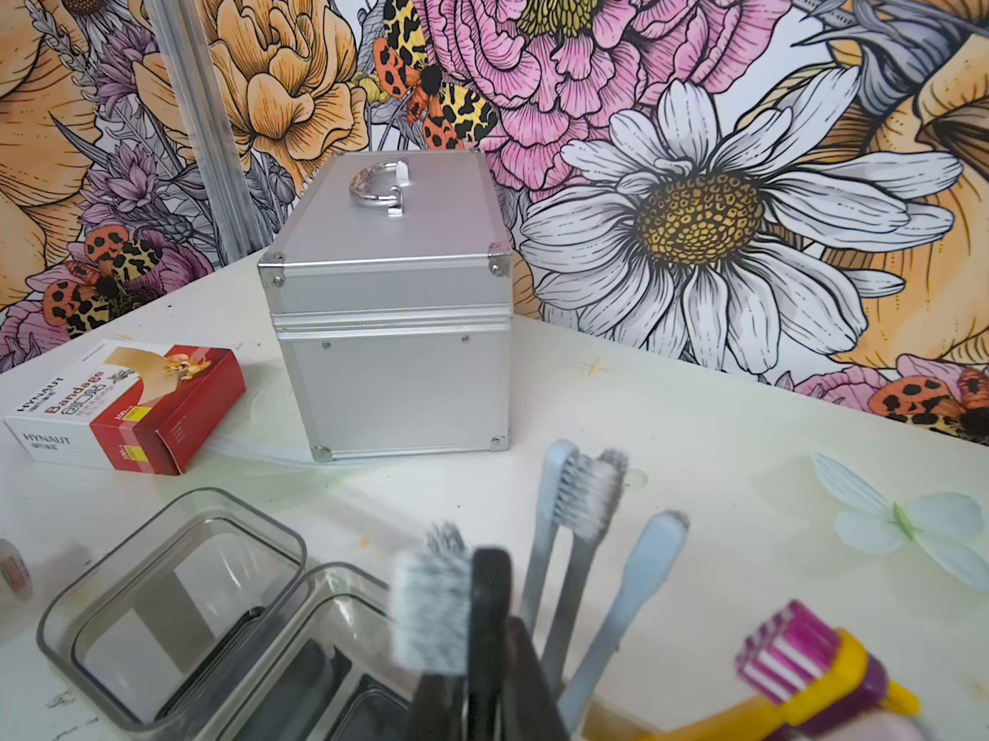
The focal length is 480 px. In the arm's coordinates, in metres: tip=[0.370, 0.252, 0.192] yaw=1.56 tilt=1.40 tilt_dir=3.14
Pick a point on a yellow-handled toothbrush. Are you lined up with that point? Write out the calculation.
Yellow-handled toothbrush: at (791, 674)
Where the gripper would land if it went straight down: (481, 638)
Gap right in the picture ~ 0.064 m
Gap up in the picture ~ -0.001 m
Picture right, in the arm's axes = (cos(yaw), sin(yaw)) = (cos(1.56), sin(1.56)) = (0.011, 1.000)
Picture up, in the arm's axes = (-sin(yaw), cos(yaw)) = (-1.000, 0.011)
Move = gap right * picture right + gap up * picture up = 0.064 * (0.011, 1.000) + (-0.001) * (-1.000, 0.011) = (0.002, 0.064) m
New position = tip + move = (0.370, 0.252) + (0.002, 0.064) = (0.372, 0.316) m
Distance to move = sqrt(0.002**2 + 0.064**2) = 0.064 m
Lined up (within 0.02 m)? 0.064 >= 0.02, so no
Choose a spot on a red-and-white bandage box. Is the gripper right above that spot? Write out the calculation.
Red-and-white bandage box: at (133, 402)
Where the gripper would land if it went straight down: (481, 638)
Gap right in the picture ~ -0.275 m
Gap up in the picture ~ 0.234 m
Picture right, in the arm's axes = (cos(yaw), sin(yaw)) = (cos(1.56), sin(1.56)) = (0.011, 1.000)
Picture up, in the arm's axes = (-sin(yaw), cos(yaw)) = (-1.000, 0.011)
Move = gap right * picture right + gap up * picture up = -0.275 * (0.011, 1.000) + 0.234 * (-1.000, 0.011) = (-0.237, -0.272) m
New position = tip + move = (0.370, 0.252) + (-0.237, -0.272) = (0.133, -0.020) m
Distance to move = sqrt((-0.237)**2 + (-0.272)**2) = 0.361 m
Lined up (within 0.02 m)? 0.361 >= 0.02, so no
